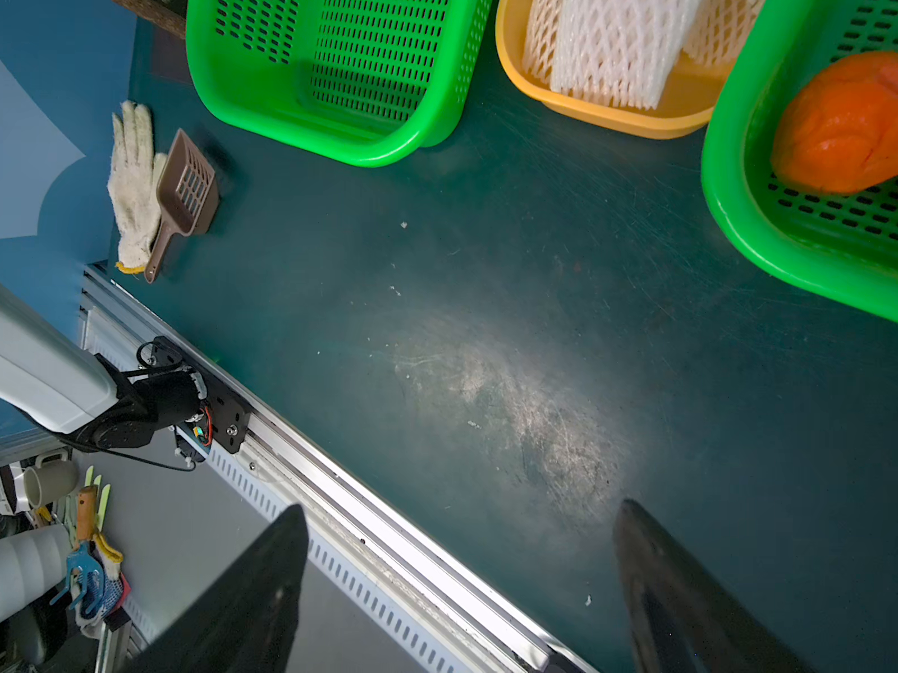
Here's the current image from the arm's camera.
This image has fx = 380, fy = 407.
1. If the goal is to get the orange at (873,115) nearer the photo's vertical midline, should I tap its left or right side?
right
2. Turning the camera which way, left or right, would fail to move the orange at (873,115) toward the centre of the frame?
left
